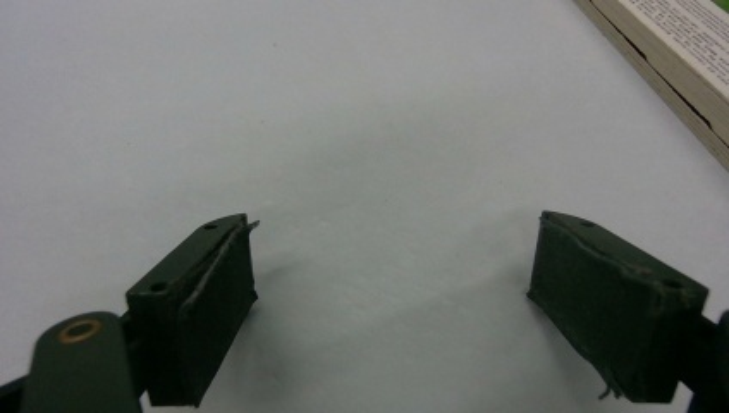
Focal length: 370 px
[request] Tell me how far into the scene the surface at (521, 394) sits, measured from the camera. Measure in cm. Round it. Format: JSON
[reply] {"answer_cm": 9}
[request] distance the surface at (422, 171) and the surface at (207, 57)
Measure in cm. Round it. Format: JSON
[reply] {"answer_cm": 10}
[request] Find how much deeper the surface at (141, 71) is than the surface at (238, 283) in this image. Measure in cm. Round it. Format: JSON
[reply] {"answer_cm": 7}
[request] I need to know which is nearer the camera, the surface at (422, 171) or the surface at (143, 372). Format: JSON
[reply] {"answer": "surface at (143, 372)"}
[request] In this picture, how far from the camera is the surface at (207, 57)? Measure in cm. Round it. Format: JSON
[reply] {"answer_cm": 15}
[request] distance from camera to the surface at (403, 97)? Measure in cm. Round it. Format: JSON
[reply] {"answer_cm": 14}
